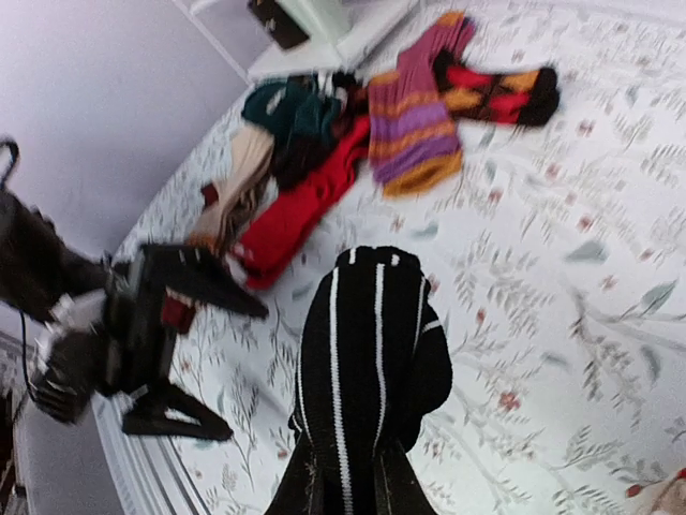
Is the surface at (69, 315) nearer the camera than the surface at (414, 380) is?
(1) No
(2) Yes
Answer: 1
Is it the case that the striped sock near (370, 359) is closer to the camera than the surface at (283, 32)?
(1) No
(2) Yes
Answer: 2
how far away is the surface at (69, 315) from the surface at (524, 359)
(1) 27.5 cm
(2) 14.6 cm
(3) 51.7 cm
Answer: 1
Which one is closer up, the surface at (524, 359) or the surface at (561, 135)?
(1) the surface at (524, 359)
(2) the surface at (561, 135)
Answer: 1
Which one is farther, camera-wise: the surface at (193, 218) or the surface at (211, 382)?
(1) the surface at (211, 382)
(2) the surface at (193, 218)
Answer: 2
